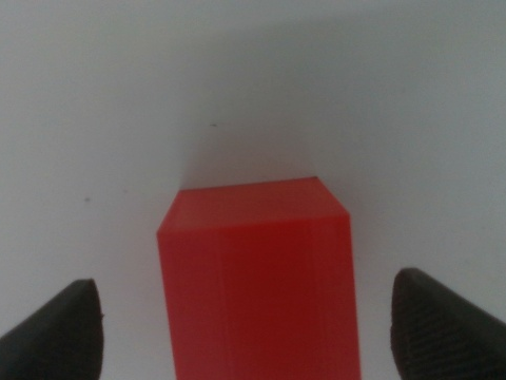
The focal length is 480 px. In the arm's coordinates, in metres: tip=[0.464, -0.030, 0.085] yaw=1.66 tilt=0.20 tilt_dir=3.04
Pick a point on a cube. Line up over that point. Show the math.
Cube: pixel (258, 277)
Going straight down, the gripper lands at: (247, 293)
Error right in the picture ≈ 0.003 m
Error up in the picture ≈ 0.005 m
Picture right, in the arm's axes = (cos(yaw), sin(yaw)) = (cos(1.66), sin(1.66)) = (-0.089, 0.996)
Picture up, in the arm's axes = (-sin(yaw), cos(yaw)) = (-0.996, -0.089)
Move = error right * picture right + error up * picture up = 0.003 * (-0.089, 0.996) + 0.005 * (-0.996, -0.089) = (-0.005, 0.003) m
New position = tip + move = (0.464, -0.030) + (-0.005, 0.003) = (0.459, -0.027) m
Length of the move = sqrt((-0.005)^2 + 0.003^2) = 0.006 m
Lined up to begin with (within 0.02 m)? 0.006 < 0.02, so yes
